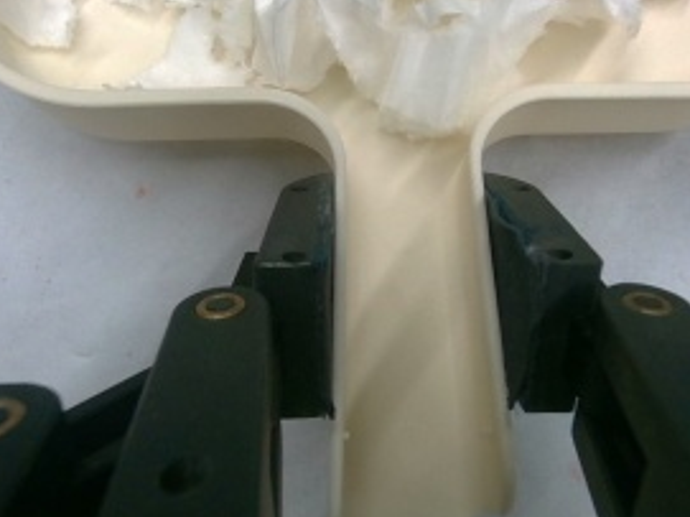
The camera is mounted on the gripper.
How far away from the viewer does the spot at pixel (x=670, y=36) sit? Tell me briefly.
From the viewpoint of this photo, the spot at pixel (x=670, y=36) is 4.3in away.
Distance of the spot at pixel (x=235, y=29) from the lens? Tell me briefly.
The z-distance from the camera to the spot at pixel (x=235, y=29) is 4.3in.
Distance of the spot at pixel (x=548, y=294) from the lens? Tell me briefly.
Along the camera's viewing axis, the spot at pixel (x=548, y=294) is 2.8in out.
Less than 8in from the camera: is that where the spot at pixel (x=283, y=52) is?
yep
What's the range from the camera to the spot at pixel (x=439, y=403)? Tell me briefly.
The spot at pixel (x=439, y=403) has a depth from the camera of 3.7in.
